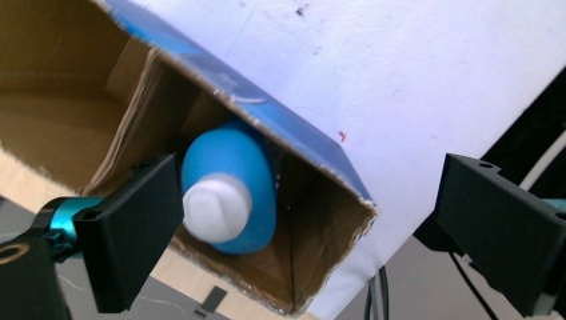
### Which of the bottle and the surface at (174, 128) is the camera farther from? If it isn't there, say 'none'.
surface at (174, 128)

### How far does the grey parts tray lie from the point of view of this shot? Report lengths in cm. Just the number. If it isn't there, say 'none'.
none

